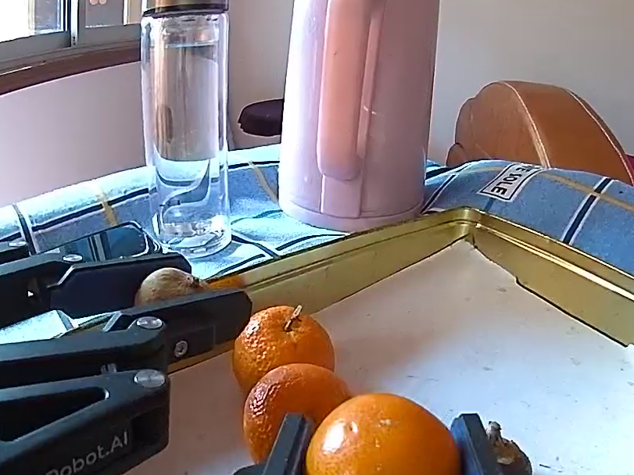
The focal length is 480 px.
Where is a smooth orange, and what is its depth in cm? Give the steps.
Location: (278, 334)
Edge pixels: (232, 358), (325, 331)
Size in the image = sqrt((325 - 232)^2 + (358 - 331)^2) = 97 px
True size: about 4.3 cm
Distance from the camera = focal length * true size / size in the image = 480 * 4.3 / 97 = 21.3 cm
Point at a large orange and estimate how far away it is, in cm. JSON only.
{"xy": [382, 462], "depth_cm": 9.2}
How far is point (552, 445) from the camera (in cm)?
20.6
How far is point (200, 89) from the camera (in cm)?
29.6
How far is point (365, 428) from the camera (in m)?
0.10
